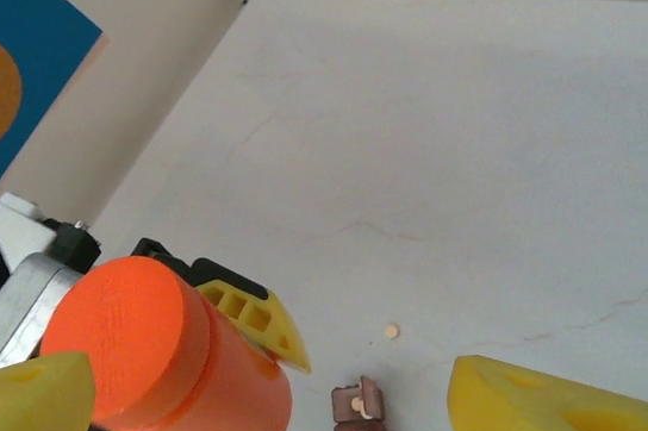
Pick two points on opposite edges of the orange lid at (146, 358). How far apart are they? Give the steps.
Actual size ≈ 4.8 cm
Edges: (84, 277), (181, 404)
Size in the image = √((181 - 84)² + (404 - 277)²) = 160 px
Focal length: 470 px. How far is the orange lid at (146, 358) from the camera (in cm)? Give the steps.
Depth = focal length × actual size / size in the image = 470 × 4.8 / 160 = 14.1 cm
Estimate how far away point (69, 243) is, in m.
0.176
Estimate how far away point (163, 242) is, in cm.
62.3
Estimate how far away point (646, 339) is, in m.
0.313
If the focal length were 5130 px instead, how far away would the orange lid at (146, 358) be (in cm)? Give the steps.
Depth = focal length × actual size / size in the image = 5130 × 4.8 / 160 = 153.9 cm
